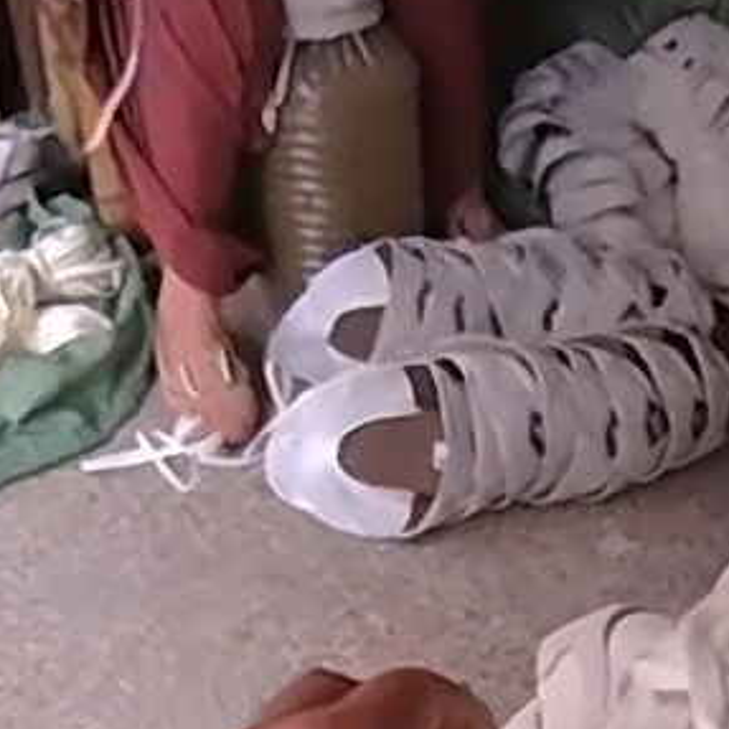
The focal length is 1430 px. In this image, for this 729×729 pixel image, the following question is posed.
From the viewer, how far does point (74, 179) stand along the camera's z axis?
71.71 inches

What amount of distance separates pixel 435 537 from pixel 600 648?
33.03 inches

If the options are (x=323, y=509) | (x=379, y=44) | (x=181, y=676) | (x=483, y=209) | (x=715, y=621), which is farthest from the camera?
(x=483, y=209)

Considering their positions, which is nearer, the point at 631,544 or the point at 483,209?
the point at 631,544

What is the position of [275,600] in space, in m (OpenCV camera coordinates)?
(-0.080, 0.213, 1.288)

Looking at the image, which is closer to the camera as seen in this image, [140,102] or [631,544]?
[631,544]

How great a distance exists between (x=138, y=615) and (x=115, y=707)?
10.6 centimetres

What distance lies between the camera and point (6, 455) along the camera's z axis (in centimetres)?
146.0

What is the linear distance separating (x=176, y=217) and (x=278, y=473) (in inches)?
11.85

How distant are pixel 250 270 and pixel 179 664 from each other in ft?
1.689

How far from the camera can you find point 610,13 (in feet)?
6.412

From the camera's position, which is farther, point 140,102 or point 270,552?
point 140,102

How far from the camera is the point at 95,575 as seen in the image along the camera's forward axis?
133.6cm

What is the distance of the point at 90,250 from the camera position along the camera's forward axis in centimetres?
164.9

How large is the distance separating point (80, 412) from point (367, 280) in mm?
339

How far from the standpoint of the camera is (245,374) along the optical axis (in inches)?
59.20

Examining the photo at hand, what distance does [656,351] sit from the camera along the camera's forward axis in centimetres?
136.6

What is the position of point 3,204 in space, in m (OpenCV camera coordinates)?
(-0.425, -0.187, 1.753)

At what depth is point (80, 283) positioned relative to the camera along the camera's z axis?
63.49 inches

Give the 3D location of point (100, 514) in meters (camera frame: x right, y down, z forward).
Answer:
(-0.256, 0.147, 1.409)

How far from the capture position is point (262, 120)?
151.8 cm

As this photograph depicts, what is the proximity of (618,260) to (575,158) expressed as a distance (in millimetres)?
220

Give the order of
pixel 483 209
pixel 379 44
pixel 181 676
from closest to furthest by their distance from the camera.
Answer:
pixel 181 676 < pixel 379 44 < pixel 483 209
